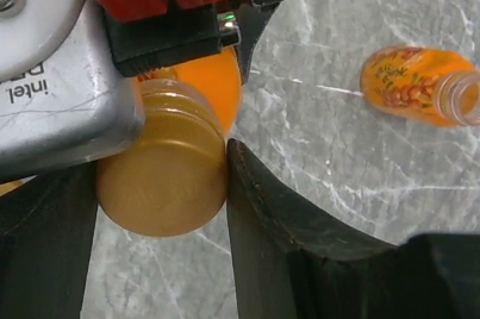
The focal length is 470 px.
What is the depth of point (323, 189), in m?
0.448
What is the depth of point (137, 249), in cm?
43.6
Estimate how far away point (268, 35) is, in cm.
41.6
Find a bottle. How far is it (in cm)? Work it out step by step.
Position in the image: (426, 85)
Edges: (424, 121), (442, 50)
Size in pixels = √((442 − 424)² + (121 − 50)²) = 73 px
Physical size ≈ 5.8 cm
Depth = focal length × physical size ÷ size in pixels = 470 × 5.8 ÷ 73 = 37.3 cm
